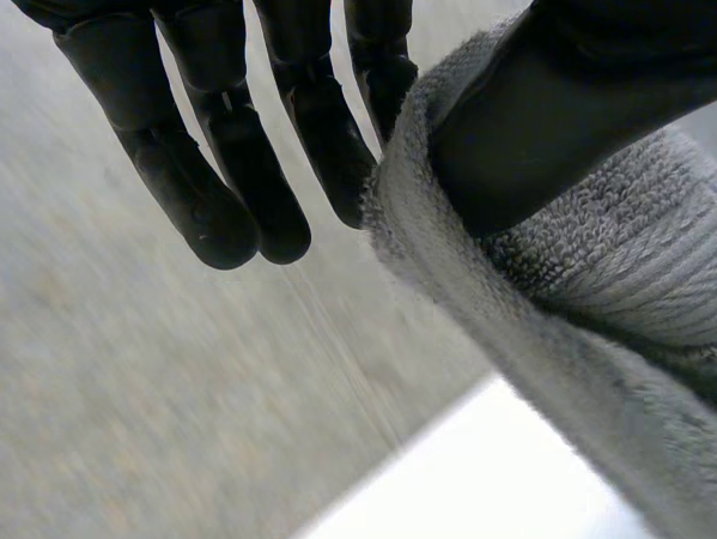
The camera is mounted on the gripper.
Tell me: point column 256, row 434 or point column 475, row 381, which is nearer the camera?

point column 256, row 434

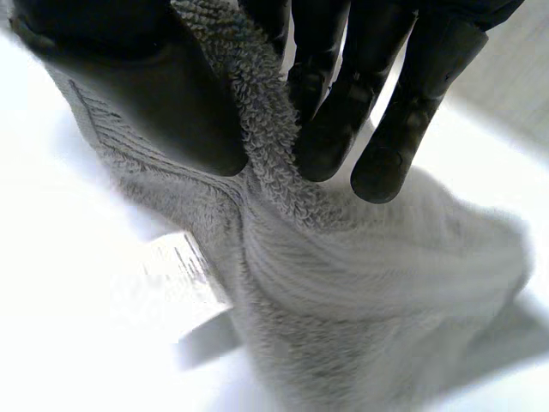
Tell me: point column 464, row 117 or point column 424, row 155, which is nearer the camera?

point column 424, row 155

